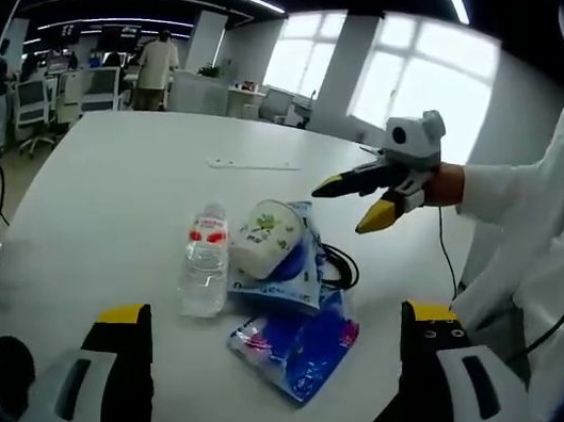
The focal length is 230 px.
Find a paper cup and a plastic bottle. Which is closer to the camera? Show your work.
Paper cup: pixel (273, 230), depth ≈ 25.3 cm
Plastic bottle: pixel (204, 273), depth ≈ 21.0 cm
Compare the depths: 21.0 < 25.3
Answer: plastic bottle
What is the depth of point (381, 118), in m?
2.460
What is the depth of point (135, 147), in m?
0.507
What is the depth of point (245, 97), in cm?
336.0
